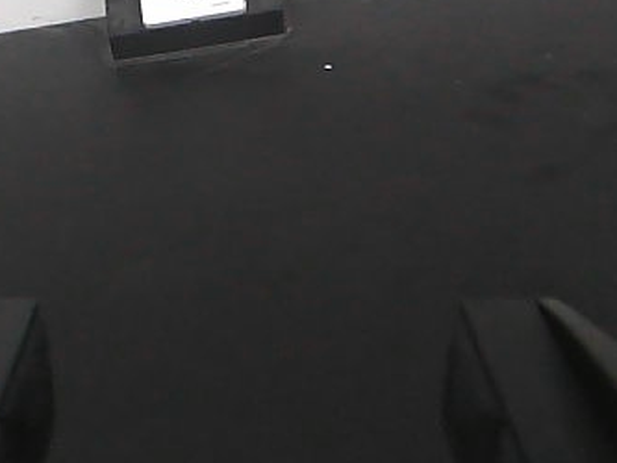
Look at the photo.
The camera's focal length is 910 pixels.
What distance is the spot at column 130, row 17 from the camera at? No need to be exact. Approx. 73 cm.
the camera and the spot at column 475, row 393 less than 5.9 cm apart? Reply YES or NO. NO.
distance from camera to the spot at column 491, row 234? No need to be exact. Approx. 55 cm.
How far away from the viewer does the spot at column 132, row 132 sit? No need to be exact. Approx. 66 cm.
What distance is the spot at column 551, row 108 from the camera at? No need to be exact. Approx. 63 cm.
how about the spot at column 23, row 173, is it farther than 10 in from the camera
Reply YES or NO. YES.
